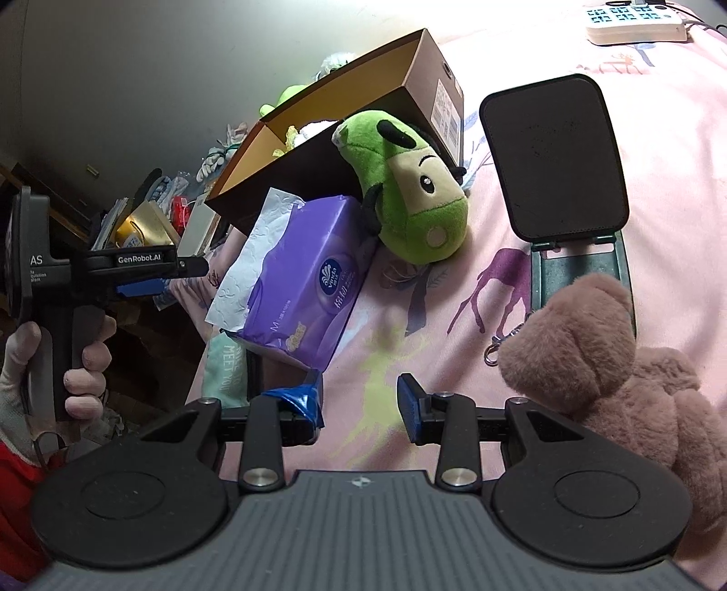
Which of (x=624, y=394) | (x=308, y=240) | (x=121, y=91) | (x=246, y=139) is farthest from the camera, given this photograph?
(x=121, y=91)

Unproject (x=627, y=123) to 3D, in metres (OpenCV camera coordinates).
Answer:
(0.251, -0.163, 0.216)

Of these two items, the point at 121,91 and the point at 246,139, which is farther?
the point at 121,91

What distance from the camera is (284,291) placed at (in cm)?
27.3

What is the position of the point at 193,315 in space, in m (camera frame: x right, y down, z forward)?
(-0.392, 0.047, 0.721)

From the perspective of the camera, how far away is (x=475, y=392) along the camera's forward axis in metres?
0.20

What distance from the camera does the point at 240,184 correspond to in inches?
14.20

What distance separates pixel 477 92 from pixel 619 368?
0.42m

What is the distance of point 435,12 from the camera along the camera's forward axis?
0.48 m

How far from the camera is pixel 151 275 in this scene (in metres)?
0.21

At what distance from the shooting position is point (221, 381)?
352 mm

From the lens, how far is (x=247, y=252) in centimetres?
31.8

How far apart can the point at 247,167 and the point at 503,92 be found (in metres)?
0.45

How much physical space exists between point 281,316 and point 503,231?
188mm

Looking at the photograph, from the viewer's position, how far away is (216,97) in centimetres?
80.3

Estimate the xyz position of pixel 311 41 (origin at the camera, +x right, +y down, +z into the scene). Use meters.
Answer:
(-0.116, -0.576, 0.605)

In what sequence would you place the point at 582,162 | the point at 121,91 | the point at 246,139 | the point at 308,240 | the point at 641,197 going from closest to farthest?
1. the point at 582,162
2. the point at 641,197
3. the point at 308,240
4. the point at 246,139
5. the point at 121,91

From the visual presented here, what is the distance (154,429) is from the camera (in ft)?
0.22

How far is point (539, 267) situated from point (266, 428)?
0.21 metres

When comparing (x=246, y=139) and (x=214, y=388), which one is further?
(x=246, y=139)

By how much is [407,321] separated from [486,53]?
0.48 metres

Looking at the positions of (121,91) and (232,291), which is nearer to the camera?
(232,291)

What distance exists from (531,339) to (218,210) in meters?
0.42
